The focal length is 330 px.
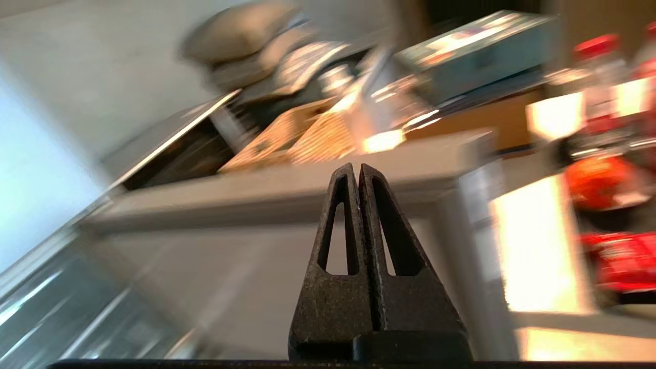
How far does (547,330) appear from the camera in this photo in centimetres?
43.6

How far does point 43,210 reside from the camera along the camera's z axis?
503 mm

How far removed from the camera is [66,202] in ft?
1.738

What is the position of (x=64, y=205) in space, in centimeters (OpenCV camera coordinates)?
(-42.2, 2.9, 52.5)

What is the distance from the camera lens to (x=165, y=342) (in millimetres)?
729

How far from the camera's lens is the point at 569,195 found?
57.5 cm

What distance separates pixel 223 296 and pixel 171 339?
1.154ft

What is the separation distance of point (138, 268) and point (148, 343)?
0.253 meters

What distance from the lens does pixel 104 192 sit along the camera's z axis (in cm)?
57.4

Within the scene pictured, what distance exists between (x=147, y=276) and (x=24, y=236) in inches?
6.99

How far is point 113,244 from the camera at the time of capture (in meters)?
0.538

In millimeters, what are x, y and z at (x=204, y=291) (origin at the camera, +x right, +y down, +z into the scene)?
(-193, 160, 509)

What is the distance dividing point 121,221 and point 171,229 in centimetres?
10.9

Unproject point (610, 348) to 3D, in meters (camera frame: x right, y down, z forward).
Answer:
(0.331, 0.190, 0.393)

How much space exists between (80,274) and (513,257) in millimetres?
774

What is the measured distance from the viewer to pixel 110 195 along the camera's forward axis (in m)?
0.585

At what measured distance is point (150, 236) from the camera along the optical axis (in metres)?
0.457

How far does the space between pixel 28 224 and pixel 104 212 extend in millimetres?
99
